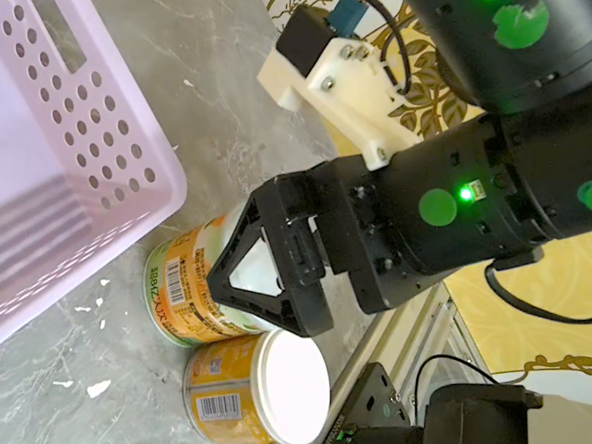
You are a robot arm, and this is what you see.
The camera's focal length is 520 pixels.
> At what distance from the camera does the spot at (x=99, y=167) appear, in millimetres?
300
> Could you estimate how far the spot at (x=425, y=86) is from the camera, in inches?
24.8
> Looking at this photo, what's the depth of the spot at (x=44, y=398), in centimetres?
26.8
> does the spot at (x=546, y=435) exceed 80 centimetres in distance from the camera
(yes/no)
no
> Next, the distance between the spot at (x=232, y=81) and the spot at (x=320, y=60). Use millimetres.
244
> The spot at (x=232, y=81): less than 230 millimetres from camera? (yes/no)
no
